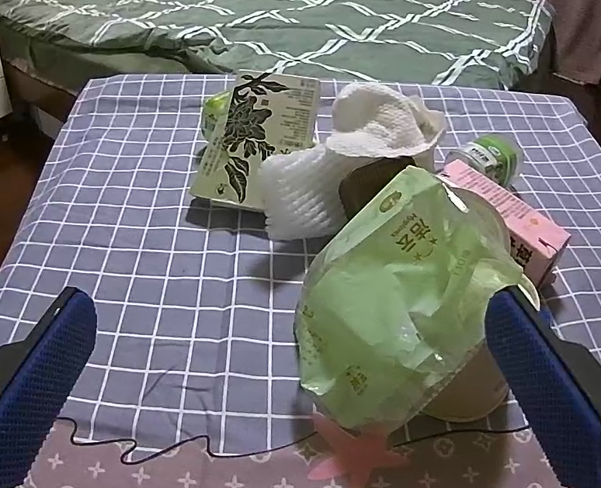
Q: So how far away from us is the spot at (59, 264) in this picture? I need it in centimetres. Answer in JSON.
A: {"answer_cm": 35.1}
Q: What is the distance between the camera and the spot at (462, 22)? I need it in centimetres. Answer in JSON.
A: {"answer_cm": 144.6}
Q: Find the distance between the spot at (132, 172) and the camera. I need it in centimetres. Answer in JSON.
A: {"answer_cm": 44.7}
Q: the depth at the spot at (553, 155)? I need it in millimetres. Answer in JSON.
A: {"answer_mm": 497}
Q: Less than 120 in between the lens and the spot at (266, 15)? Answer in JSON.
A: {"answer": true}
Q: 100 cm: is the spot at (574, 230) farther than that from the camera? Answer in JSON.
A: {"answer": false}
